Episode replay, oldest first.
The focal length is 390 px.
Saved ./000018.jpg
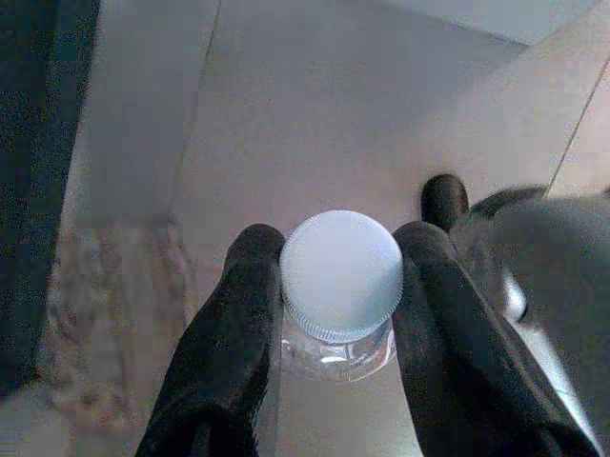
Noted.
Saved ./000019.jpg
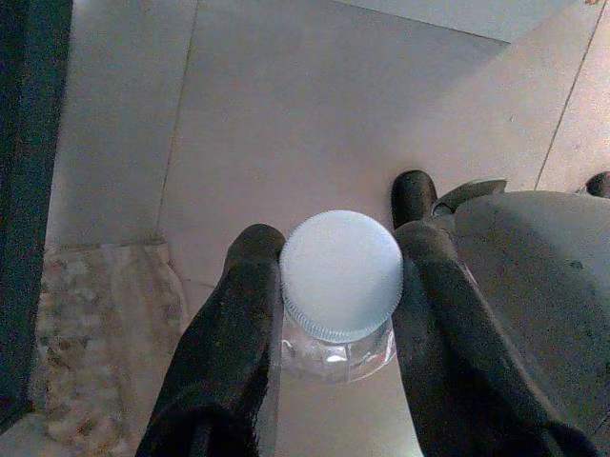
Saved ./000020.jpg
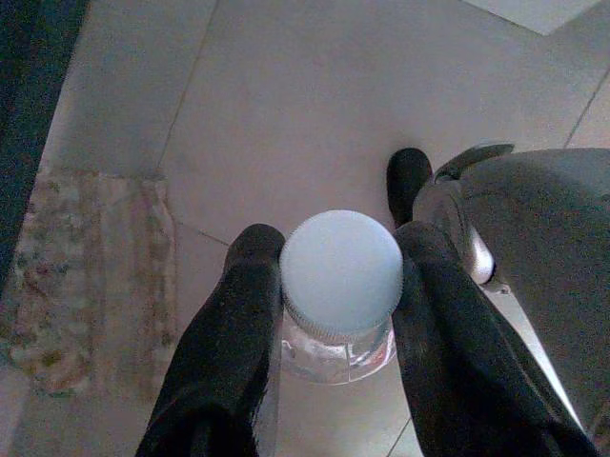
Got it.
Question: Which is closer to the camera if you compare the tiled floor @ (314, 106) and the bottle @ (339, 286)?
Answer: bottle

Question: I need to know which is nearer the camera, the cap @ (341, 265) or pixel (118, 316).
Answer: cap @ (341, 265)

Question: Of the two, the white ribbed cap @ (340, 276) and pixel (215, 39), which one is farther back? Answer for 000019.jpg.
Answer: pixel (215, 39)

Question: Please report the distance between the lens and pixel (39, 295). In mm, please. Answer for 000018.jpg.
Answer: 638

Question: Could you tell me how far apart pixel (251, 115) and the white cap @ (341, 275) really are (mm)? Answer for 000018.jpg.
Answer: 575

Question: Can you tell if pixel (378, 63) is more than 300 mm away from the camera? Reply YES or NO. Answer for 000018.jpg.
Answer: YES

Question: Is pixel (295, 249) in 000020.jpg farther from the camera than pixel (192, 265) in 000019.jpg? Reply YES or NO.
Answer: NO

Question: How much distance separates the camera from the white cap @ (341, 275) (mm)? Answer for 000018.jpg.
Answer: 83

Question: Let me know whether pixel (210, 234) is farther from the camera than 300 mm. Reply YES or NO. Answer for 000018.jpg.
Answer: YES

